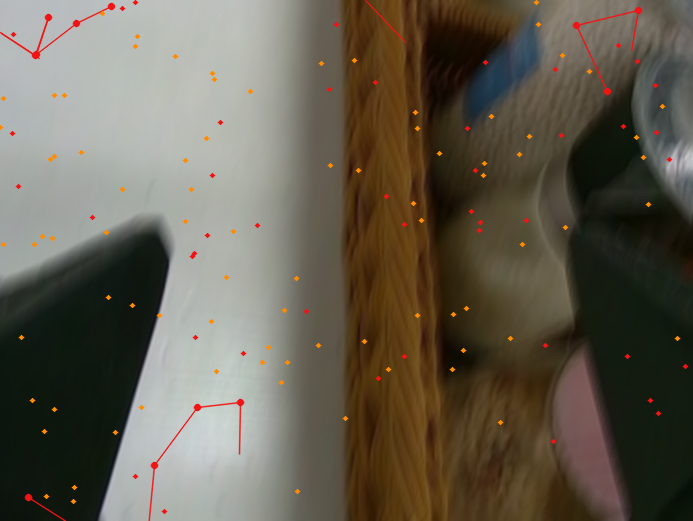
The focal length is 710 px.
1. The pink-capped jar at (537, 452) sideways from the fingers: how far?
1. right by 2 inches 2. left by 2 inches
1
